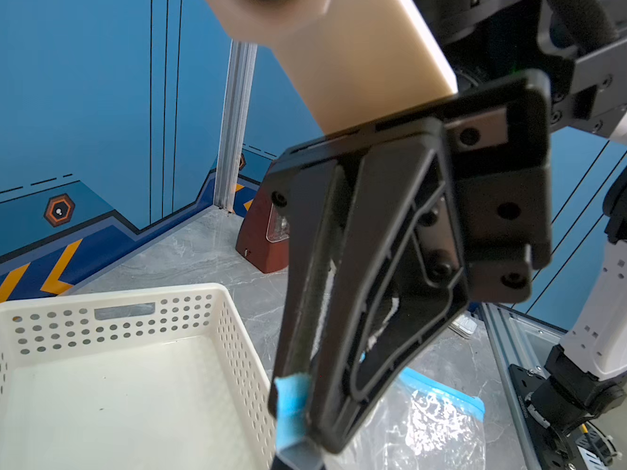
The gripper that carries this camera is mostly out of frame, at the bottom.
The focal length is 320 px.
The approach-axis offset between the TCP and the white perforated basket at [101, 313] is 276 millimetres.
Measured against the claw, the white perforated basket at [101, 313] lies left.
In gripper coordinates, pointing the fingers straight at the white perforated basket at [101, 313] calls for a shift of 254 millimetres to the left and 145 millimetres down.
